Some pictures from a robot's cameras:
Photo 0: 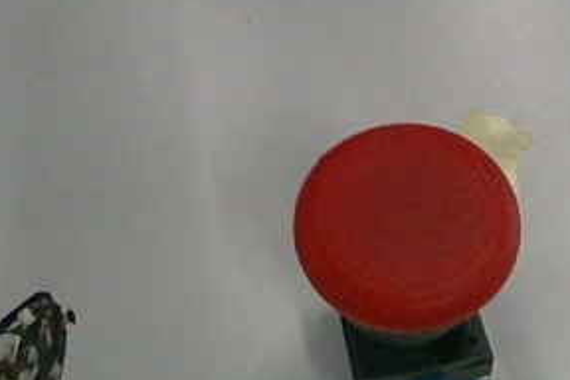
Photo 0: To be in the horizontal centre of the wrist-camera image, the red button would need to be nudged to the left.
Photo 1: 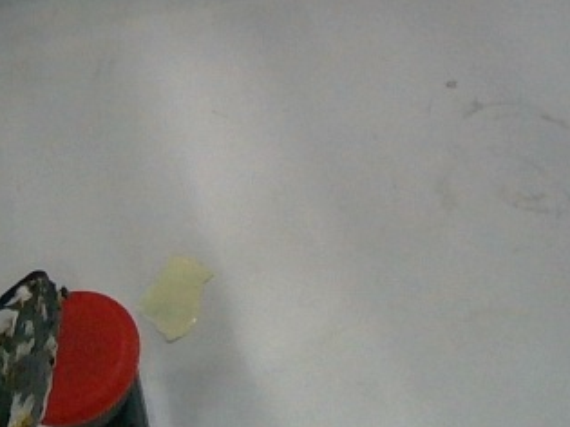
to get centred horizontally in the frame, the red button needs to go right.
